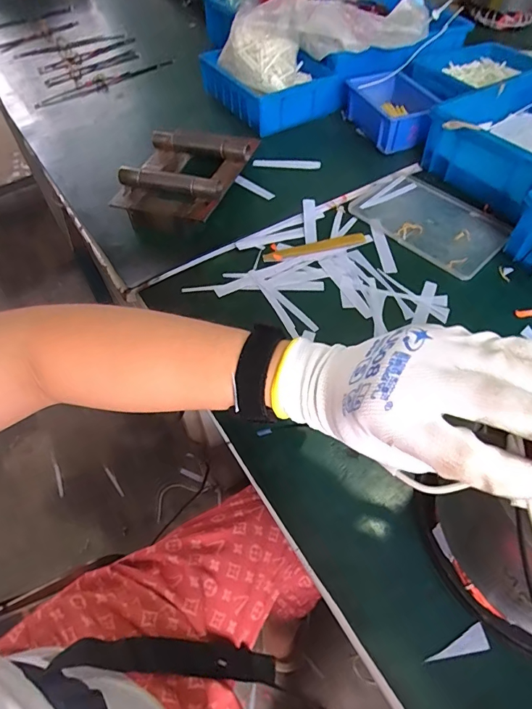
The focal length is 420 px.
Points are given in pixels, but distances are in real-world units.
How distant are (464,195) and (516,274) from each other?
5.97 inches

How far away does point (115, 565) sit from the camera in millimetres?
515

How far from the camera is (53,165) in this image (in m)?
0.678

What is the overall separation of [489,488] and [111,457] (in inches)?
45.09

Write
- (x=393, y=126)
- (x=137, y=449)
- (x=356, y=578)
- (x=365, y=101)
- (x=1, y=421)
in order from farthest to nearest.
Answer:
(x=137, y=449) → (x=365, y=101) → (x=393, y=126) → (x=356, y=578) → (x=1, y=421)

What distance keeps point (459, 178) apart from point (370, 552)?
1.641ft

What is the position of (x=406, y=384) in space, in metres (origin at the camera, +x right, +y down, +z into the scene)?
(0.068, 0.015, 0.205)

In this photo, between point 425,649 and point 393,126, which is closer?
point 425,649

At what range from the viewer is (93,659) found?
13.53 inches

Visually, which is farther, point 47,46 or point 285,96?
point 47,46

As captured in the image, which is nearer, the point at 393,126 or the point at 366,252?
the point at 366,252

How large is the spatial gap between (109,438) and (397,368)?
1.123 metres

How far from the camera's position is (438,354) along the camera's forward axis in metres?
0.215

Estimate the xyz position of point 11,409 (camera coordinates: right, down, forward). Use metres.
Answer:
(-0.167, 0.036, 0.279)

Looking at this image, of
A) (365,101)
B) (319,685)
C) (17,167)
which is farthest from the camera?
(17,167)

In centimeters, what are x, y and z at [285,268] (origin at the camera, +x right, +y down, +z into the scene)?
(2.3, -10.3, 51.1)

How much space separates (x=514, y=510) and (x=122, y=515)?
3.641 feet

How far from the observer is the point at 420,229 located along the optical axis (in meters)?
0.545

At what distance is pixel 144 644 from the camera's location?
15.37 inches

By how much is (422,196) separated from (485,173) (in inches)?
3.10

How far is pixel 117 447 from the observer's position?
3.894 feet

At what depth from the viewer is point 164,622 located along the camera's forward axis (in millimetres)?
450

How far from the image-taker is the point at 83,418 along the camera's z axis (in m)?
1.192
